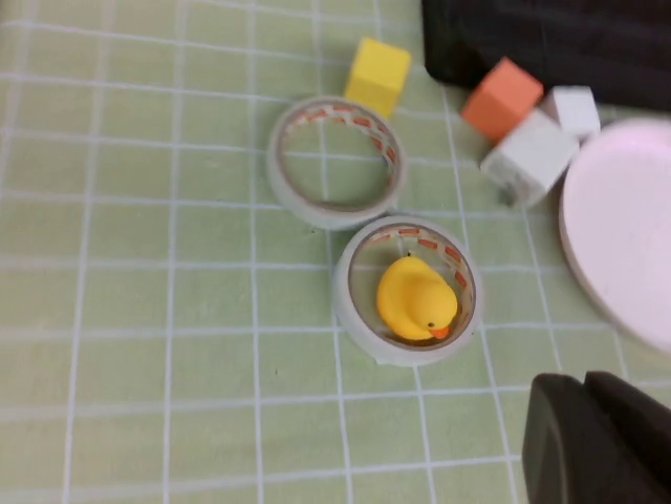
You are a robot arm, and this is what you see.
<question>How far from the camera would you say point (106, 295) is?
A: 77.6 centimeters
B: 35.4 centimeters
C: 169.9 centimeters</question>
<answer>B</answer>
<question>How far does the camera sit from point (478, 406)?
A: 8.7 centimeters
B: 37.6 centimeters
C: 18.1 centimeters</question>
<answer>B</answer>
<question>I need the actual distance from point (554, 247) to point (262, 90), not the on-screen one.
A: 22.6 centimeters
B: 40.0 centimeters
C: 70.8 centimeters</question>
<answer>A</answer>
